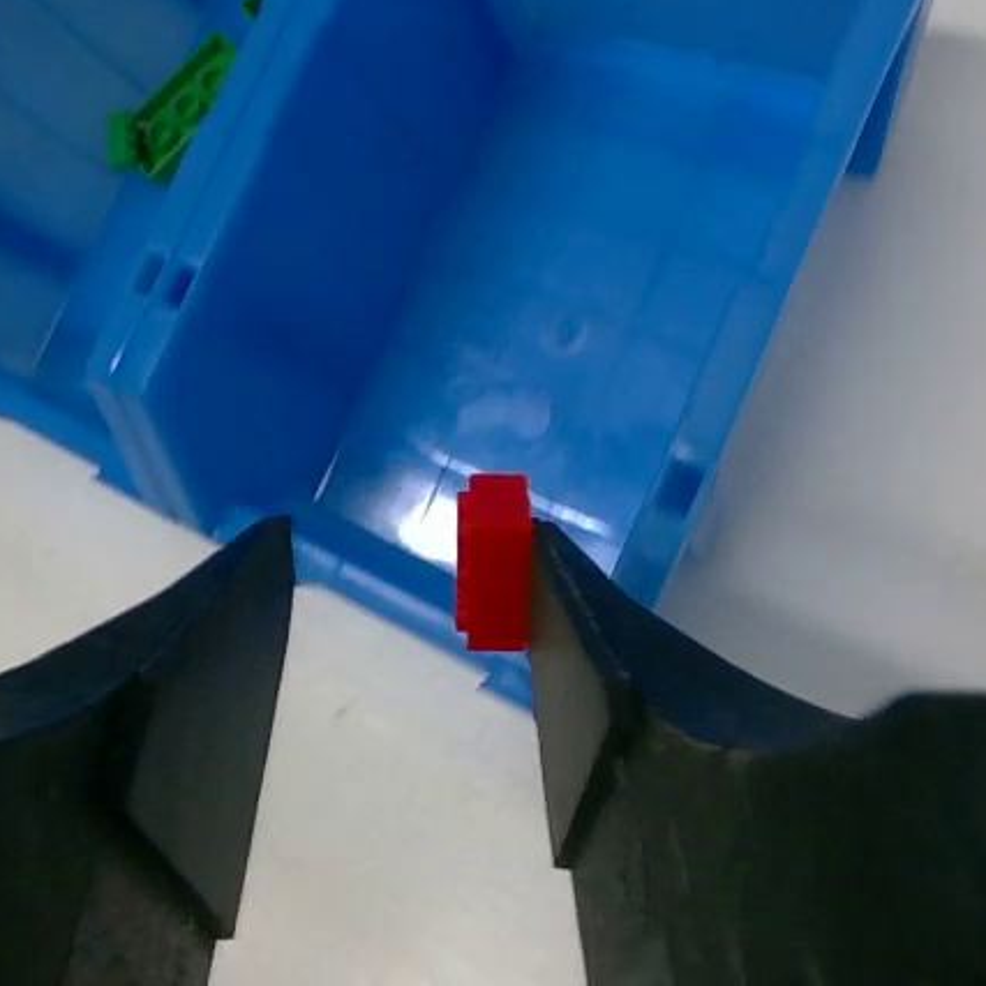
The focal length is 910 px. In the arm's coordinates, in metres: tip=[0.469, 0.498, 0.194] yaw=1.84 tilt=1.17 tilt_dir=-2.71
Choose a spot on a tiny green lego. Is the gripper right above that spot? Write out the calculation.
Tiny green lego: at (151, 137)
Where the gripper would land: (597, 609)
Error right in the picture: about -0.175 m
Error up in the picture: about 0.197 m
Picture right, in the arm's axes = (cos(yaw), sin(yaw)) = (cos(1.84), sin(1.84)) = (-0.266, 0.964)
Picture up, in the arm's axes = (-sin(yaw), cos(yaw)) = (-0.964, -0.266)
Move = error right * picture right + error up * picture up = -0.175 * (-0.266, 0.964) + 0.197 * (-0.964, -0.266) = (-0.143, -0.221) m
Goal = tip + move = (0.469, 0.498) + (-0.143, -0.221) = (0.326, 0.277) m
Length of the move = sqrt((-0.143)^2 + (-0.221)^2) = 0.263 m
Lined up (within 0.02 m)? 0.263 >= 0.02, so no
